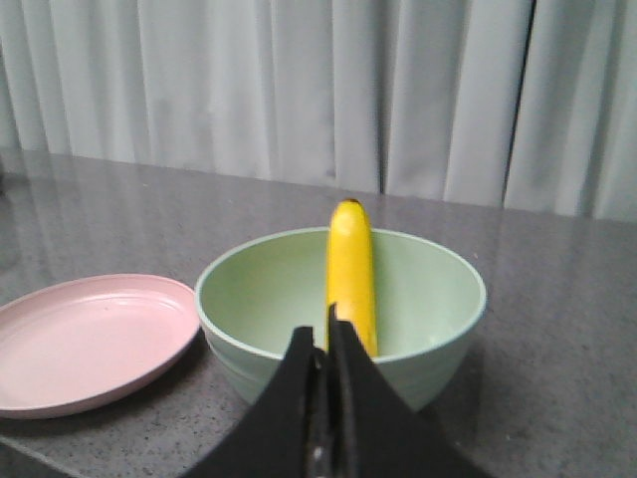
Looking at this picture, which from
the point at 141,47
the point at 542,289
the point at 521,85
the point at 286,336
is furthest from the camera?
the point at 141,47

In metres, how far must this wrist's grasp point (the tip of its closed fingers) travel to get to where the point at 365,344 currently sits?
0.25

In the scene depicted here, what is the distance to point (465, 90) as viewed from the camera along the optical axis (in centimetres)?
74.0

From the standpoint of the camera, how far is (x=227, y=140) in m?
0.97

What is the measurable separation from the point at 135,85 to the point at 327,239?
2.519 feet

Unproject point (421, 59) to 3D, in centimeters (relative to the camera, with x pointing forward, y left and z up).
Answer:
(75.1, -16.2, 25.6)

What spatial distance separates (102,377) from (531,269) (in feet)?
1.53

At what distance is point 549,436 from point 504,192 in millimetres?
498

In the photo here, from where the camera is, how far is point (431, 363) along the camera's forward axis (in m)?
0.28

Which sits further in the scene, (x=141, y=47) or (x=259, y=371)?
(x=141, y=47)

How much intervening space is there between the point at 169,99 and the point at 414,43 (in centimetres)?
51.0

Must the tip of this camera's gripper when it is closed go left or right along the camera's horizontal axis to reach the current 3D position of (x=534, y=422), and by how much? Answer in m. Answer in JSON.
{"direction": "right", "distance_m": 0.153}

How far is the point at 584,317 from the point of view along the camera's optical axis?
0.48 m

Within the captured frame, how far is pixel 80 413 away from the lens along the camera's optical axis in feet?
1.20

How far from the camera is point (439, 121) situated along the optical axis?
0.78 m

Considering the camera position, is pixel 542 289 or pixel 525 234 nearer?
pixel 542 289

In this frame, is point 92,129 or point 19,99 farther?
point 19,99

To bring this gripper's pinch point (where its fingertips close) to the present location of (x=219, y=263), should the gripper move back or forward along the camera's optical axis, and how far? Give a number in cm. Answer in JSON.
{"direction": "forward", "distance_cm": 26.2}

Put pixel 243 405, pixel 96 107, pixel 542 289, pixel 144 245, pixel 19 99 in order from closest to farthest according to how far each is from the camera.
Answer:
pixel 243 405
pixel 542 289
pixel 144 245
pixel 96 107
pixel 19 99

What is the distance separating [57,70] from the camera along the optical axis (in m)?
1.12

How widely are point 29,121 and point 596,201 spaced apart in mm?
1256

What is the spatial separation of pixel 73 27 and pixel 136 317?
2.762 feet

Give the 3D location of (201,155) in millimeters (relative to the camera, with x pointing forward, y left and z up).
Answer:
(1011, 235, 148)

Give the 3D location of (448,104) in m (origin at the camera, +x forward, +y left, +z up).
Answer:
(0.770, -0.208, 0.193)

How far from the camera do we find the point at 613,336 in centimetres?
44.8

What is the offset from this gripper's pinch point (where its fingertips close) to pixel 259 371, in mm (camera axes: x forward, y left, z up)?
(160, 35, -49)

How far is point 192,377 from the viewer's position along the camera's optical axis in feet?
1.31
